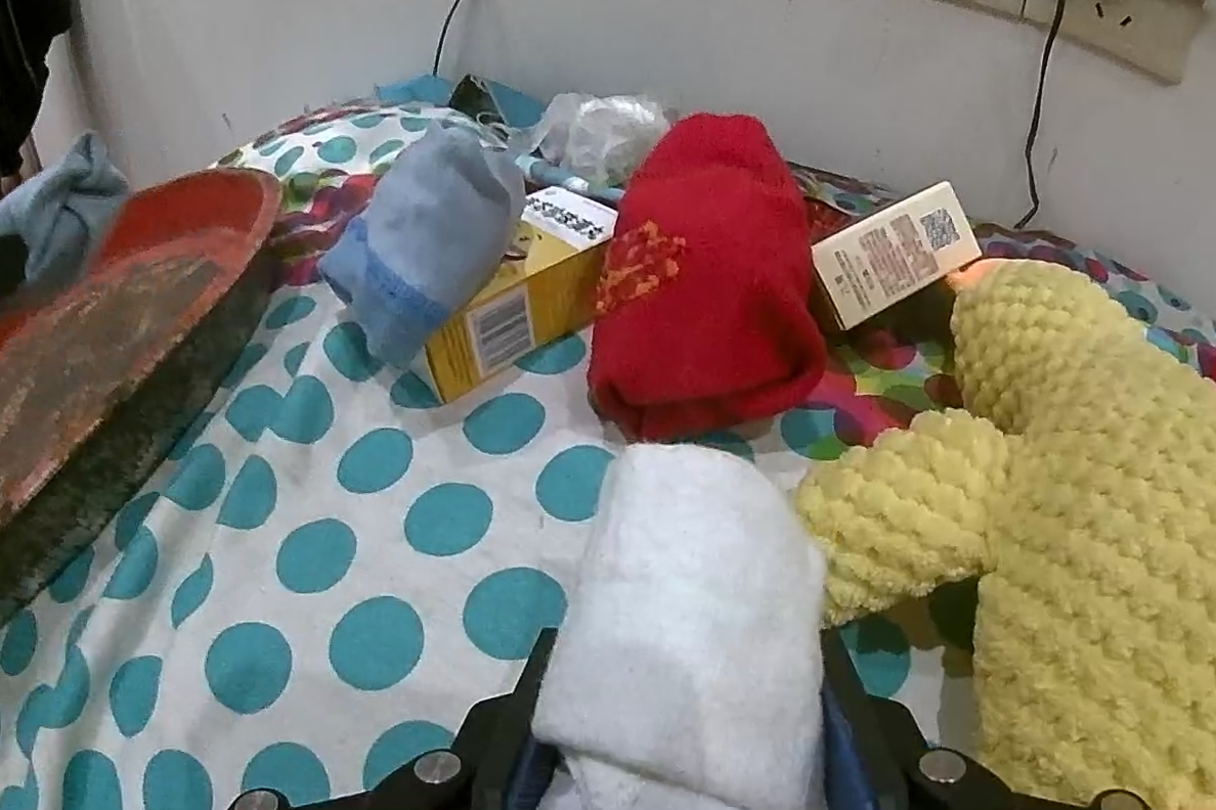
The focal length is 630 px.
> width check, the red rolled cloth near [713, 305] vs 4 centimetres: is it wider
yes
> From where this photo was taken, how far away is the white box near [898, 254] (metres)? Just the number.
0.186
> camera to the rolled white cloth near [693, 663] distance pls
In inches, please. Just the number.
3.1
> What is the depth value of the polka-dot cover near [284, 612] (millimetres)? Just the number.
133
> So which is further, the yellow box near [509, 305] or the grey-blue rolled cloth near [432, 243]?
yellow box
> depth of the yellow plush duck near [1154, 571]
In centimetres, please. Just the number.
7.8
